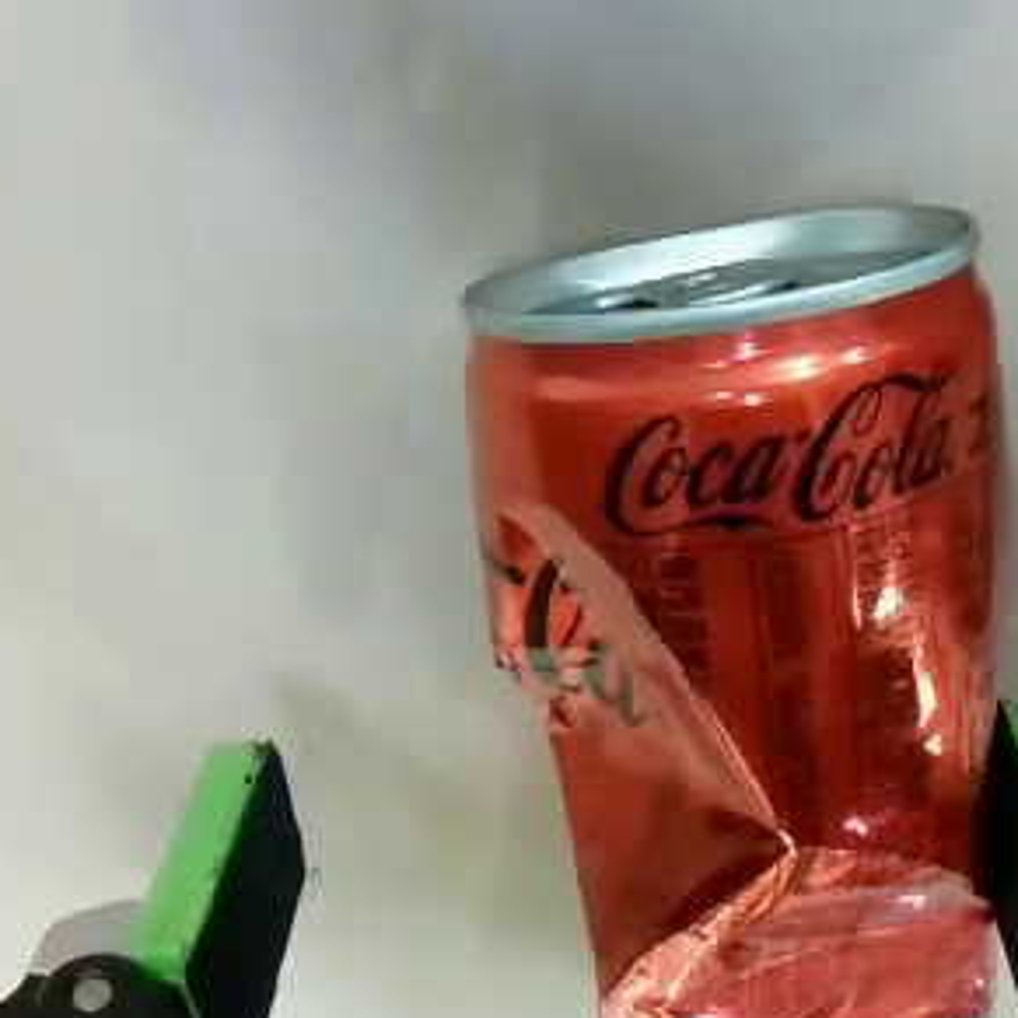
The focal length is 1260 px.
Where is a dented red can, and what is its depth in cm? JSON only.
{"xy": [746, 613], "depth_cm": 10.7}
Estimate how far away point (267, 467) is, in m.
0.15
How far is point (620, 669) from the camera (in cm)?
11.3
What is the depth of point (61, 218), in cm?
14.4
